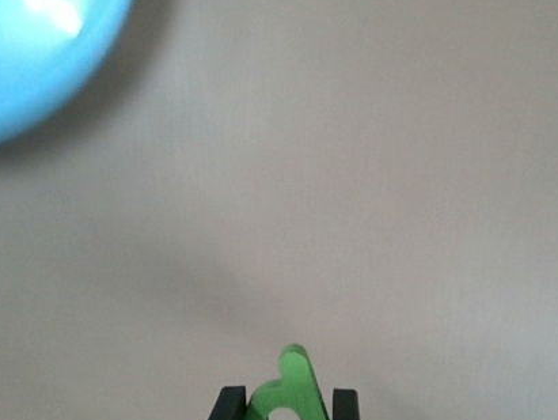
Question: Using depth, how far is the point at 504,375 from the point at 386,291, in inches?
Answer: 2.7

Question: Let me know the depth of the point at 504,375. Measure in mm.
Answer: 236

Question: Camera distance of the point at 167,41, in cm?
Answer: 25.6

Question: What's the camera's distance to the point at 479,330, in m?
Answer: 0.238

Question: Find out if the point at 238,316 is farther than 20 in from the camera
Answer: Nope

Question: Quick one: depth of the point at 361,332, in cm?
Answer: 24.3

